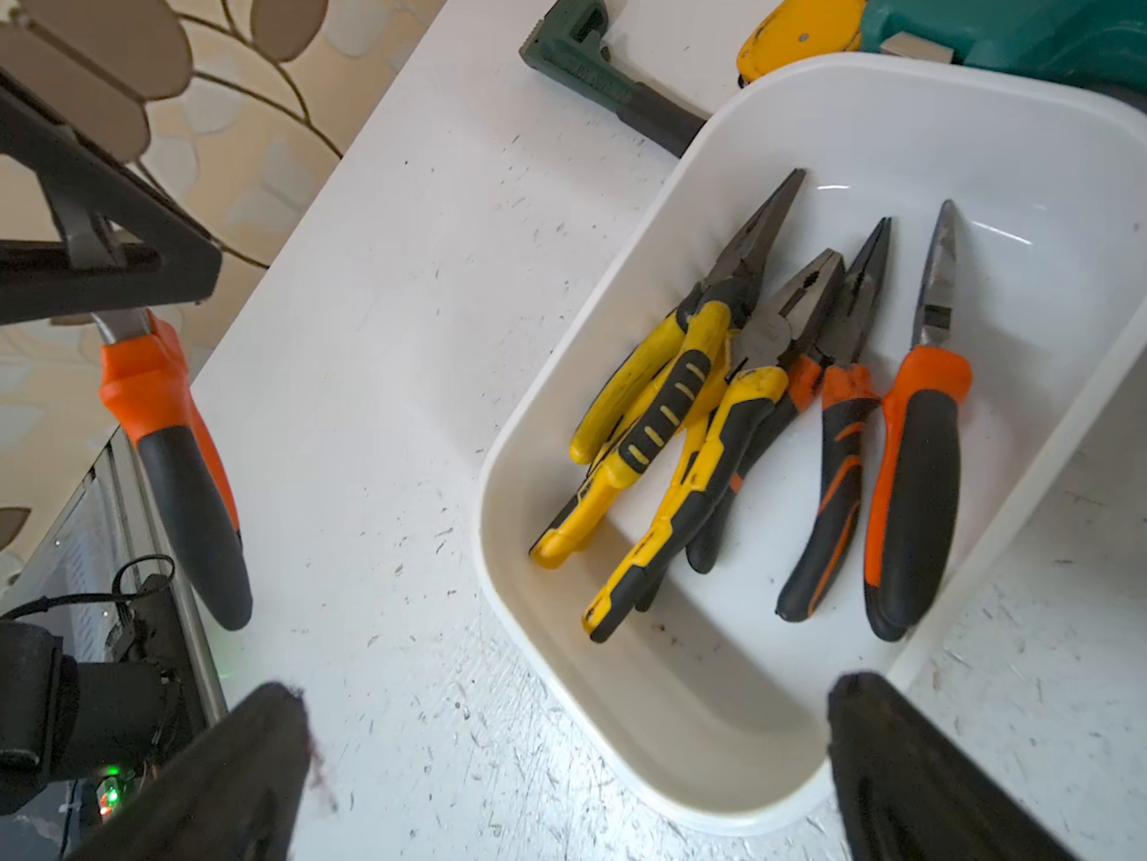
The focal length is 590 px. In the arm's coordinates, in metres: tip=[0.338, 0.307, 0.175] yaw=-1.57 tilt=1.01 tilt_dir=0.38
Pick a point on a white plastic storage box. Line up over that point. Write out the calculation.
White plastic storage box: at (704, 789)
Where the gripper would land: (777, 698)
Error right in the picture ≈ -0.017 m
Error up in the picture ≈ -0.024 m
Picture right, in the arm's axes = (cos(yaw), sin(yaw)) = (cos(-1.57), sin(-1.57)) = (0.001, -1.000)
Picture up, in the arm's axes = (-sin(yaw), cos(yaw)) = (1.000, 0.001)
Move = error right × picture right + error up × picture up = -0.017 × (0.001, -1.000) + (-0.024) × (1.000, 0.001) = (-0.024, 0.017) m
Goal = tip + move = (0.338, 0.307) + (-0.024, 0.017) = (0.314, 0.324) m
Length of the move = √((-0.024)² + 0.017²) = 0.029 m
Lined up before moving (within 0.02 m)? 0.029 ≥ 0.02, so no
